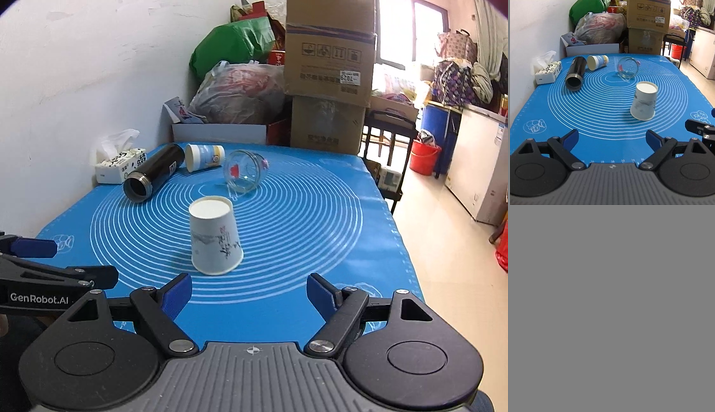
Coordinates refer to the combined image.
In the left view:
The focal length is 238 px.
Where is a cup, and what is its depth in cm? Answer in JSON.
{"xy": [214, 236], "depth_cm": 26.5}
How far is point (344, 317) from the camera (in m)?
0.07
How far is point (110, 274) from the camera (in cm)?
15.2
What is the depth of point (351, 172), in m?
0.58
